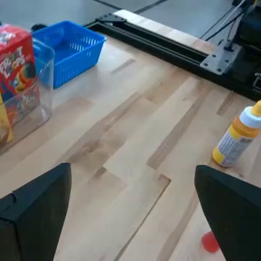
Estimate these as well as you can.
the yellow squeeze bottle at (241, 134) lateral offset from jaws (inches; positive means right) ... 6.1
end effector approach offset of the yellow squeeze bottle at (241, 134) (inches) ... 7.5
